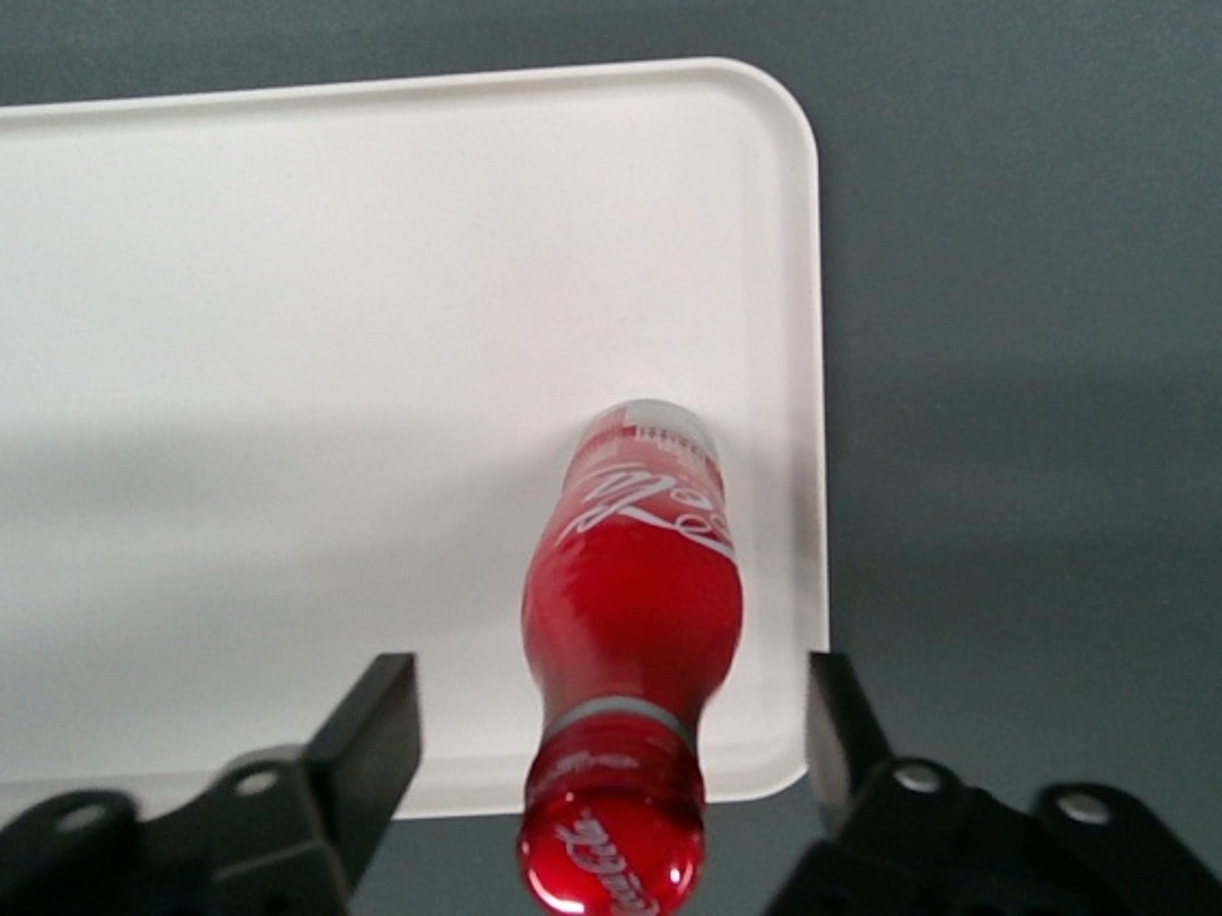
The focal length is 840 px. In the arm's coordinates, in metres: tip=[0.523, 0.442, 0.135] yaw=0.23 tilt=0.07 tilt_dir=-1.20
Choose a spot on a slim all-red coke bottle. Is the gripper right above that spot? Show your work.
Slim all-red coke bottle: at (626, 613)
Spot straight below the gripper: (602, 683)
Offset right in the image ≈ 0.004 m
Offset up in the image ≈ 0.008 m
Image right, in the arm's axes = (cos(yaw), sin(yaw)) = (cos(0.23), sin(0.23)) = (0.974, 0.228)
Image up, in the arm's axes = (-sin(yaw), cos(yaw)) = (-0.228, 0.974)
Move = offset right · image right + offset up · image up = 0.004 · (0.974, 0.228) + 0.008 · (-0.228, 0.974) = (0.002, 0.009) m
Goal = tip + move = (0.523, 0.442) + (0.002, 0.009) = (0.525, 0.451) m
Length of the move = √(0.002² + 0.009²) = 0.009 m
Lined up (within 0.02 m)? 0.009 < 0.02, so yes
